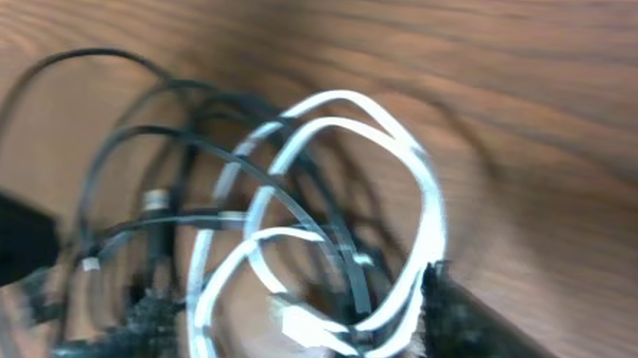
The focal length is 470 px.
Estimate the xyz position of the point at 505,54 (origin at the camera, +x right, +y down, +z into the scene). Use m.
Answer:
(0.081, -0.055, 0.209)

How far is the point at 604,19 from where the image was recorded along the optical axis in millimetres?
195

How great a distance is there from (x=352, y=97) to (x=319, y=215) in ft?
0.203

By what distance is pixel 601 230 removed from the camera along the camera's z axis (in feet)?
0.584

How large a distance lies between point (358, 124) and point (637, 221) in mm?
117

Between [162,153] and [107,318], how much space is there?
104 mm

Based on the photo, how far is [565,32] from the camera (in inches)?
7.90

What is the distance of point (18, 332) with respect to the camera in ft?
1.010

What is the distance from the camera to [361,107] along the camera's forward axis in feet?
0.768

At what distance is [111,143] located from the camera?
31.3 cm

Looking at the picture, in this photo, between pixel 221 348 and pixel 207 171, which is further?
pixel 207 171

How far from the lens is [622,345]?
0.167 m

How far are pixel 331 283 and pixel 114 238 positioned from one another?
15.1cm

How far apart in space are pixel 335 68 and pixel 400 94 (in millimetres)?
40

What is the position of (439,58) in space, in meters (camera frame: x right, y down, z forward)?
(0.056, -0.057, 0.222)

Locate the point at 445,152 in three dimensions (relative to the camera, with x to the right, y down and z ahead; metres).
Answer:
(0.055, -0.012, 0.210)

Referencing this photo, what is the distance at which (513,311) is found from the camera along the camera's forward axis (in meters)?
0.184

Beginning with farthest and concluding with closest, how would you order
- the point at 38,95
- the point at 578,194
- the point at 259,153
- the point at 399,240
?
the point at 38,95
the point at 259,153
the point at 399,240
the point at 578,194

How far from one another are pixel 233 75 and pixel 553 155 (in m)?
0.176

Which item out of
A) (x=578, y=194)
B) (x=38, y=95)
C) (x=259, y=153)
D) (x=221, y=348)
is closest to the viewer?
(x=578, y=194)

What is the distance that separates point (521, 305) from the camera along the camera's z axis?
0.601ft

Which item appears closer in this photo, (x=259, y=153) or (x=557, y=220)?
(x=557, y=220)

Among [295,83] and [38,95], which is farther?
[38,95]
